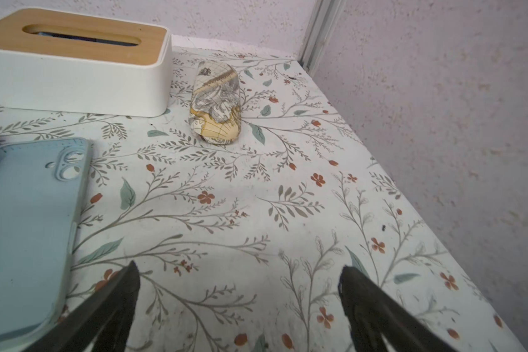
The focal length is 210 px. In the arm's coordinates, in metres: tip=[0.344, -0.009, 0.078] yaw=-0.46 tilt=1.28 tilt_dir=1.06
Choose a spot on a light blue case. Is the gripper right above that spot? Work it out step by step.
Light blue case: pixel (7, 237)
Where the gripper would land: (226, 317)
Offset right in the picture ~ -0.159 m
Offset up in the picture ~ 0.037 m
Picture right, in the arm's axes = (cos(yaw), sin(yaw)) = (cos(-0.46), sin(-0.46)) = (0.896, -0.444)
Picture up, in the arm's axes = (-sin(yaw), cos(yaw)) = (0.444, 0.896)
Move = offset right * picture right + offset up * picture up = -0.159 * (0.896, -0.444) + 0.037 * (0.444, 0.896) = (-0.126, 0.104) m
Goal = tip + move = (0.344, -0.009) + (-0.126, 0.104) = (0.218, 0.095) m
Length of the move = sqrt((-0.126)**2 + 0.104**2) = 0.163 m
Lined up (within 0.02 m)? 0.163 >= 0.02, so no
